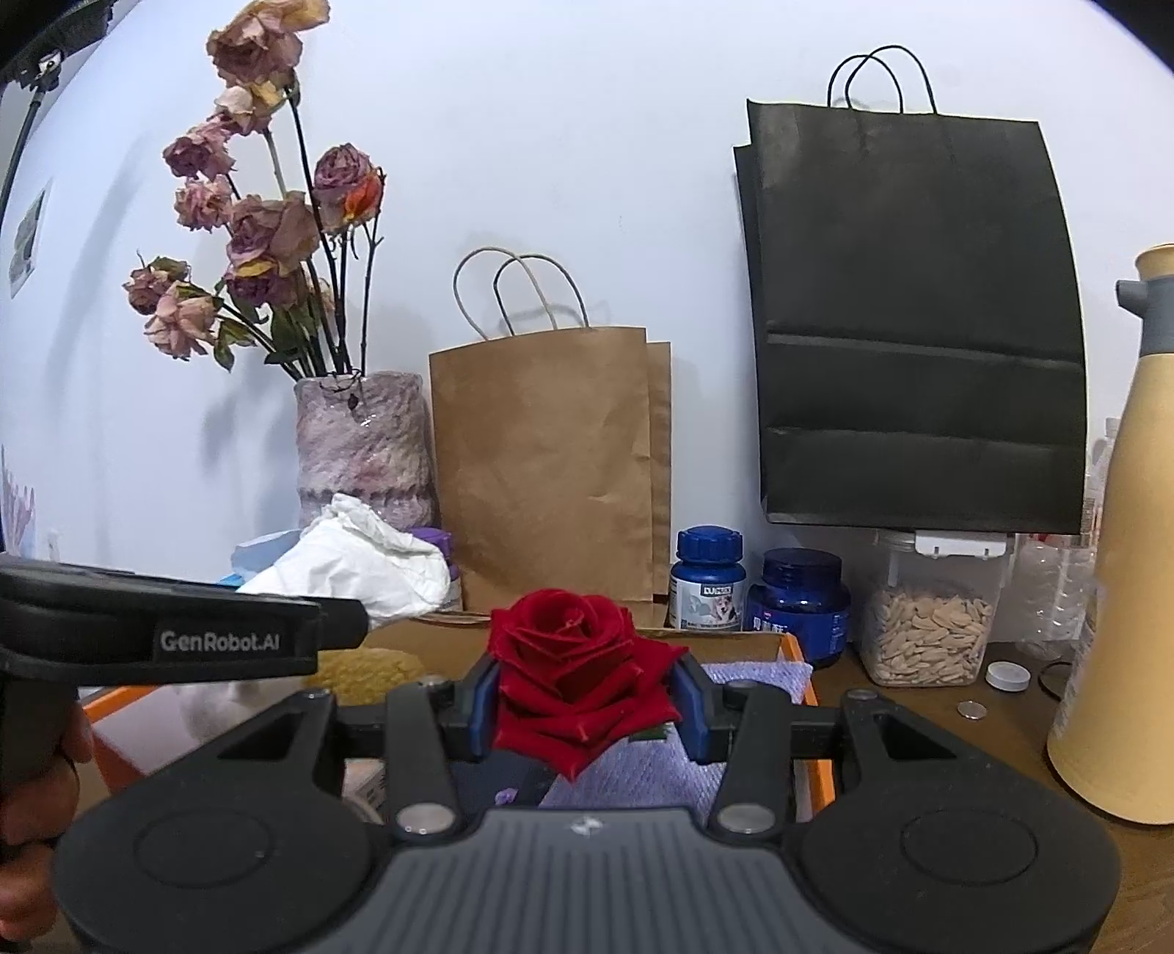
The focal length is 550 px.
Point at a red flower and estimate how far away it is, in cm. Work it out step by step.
Position in the image: (580, 677)
Edge pixels: (500, 678), (668, 696)
Apparent span = sqrt((668 - 500)**2 + (696 - 678)**2) = 169 px
Real span ~ 3.8 cm
Depth = focal length * real span / apparent span = 550 * 3.8 / 169 = 12.4 cm
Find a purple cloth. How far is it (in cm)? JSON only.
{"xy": [633, 773], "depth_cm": 20.1}
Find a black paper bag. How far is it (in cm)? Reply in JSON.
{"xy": [919, 339], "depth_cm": 30.0}
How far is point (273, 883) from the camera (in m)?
0.04
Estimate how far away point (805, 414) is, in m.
0.33
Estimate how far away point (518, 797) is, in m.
0.21
